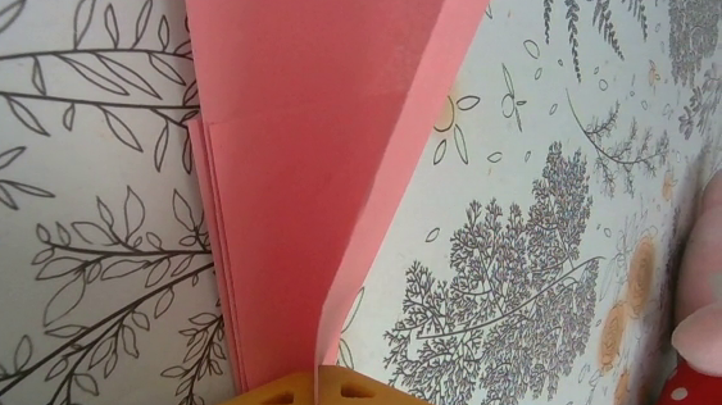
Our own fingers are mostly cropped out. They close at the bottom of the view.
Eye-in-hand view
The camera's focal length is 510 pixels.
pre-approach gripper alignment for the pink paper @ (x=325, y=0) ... 0.1 cm right, 6.7 cm up.
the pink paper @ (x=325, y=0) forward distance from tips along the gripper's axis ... 1.4 cm.
